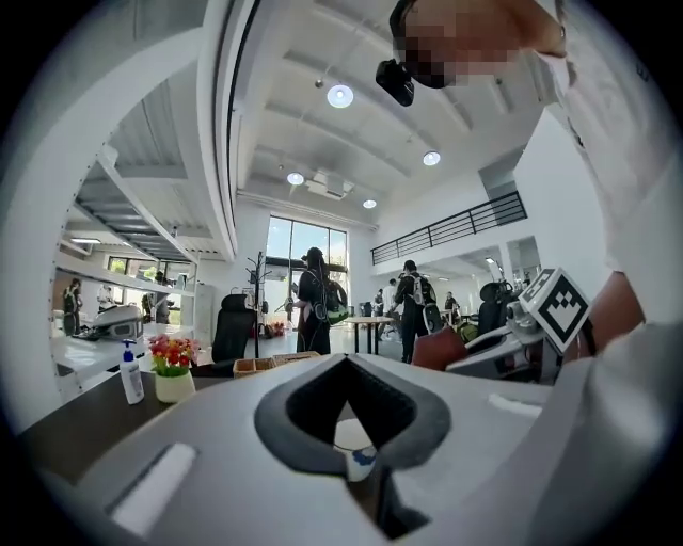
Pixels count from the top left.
Between the spot at (276,331) and the spot at (472,242), what's closest to the camera? The spot at (472,242)
The spot at (287,191) and the spot at (269,158): distance in feet? ~5.2 feet
What's the camera depth reading for the spot at (269,158) in feet? ~15.6 feet
